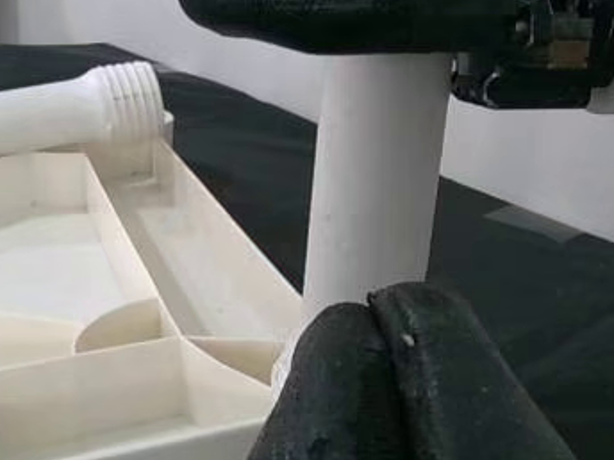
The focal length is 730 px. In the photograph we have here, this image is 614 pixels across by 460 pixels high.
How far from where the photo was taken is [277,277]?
28.0 centimetres

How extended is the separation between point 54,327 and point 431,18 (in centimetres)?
16.6

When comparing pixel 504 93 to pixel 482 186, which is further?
pixel 482 186

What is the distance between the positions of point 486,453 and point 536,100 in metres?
0.120

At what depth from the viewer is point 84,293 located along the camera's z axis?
0.316m

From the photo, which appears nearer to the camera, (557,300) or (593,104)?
(593,104)

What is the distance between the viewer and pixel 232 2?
140 mm

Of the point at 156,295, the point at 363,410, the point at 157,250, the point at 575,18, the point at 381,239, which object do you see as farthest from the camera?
the point at 157,250

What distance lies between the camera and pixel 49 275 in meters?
0.331

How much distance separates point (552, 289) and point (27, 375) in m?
0.284

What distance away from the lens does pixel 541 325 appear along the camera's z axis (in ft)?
1.178

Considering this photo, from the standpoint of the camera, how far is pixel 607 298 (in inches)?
15.29

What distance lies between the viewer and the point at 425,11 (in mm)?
141

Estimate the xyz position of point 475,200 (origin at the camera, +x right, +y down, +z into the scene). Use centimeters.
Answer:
(12.0, -2.1, 50.7)

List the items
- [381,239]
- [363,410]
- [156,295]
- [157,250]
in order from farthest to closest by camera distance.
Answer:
[157,250] > [156,295] > [381,239] > [363,410]

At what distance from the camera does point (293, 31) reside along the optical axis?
142mm

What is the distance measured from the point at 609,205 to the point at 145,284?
309mm

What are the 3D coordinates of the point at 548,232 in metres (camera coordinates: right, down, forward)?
(0.159, 0.002, 0.467)

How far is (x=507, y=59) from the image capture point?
153 mm

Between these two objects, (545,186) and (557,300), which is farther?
(545,186)

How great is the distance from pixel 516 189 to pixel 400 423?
458 mm

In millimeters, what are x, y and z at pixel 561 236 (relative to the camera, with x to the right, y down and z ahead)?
(166, 4, 462)
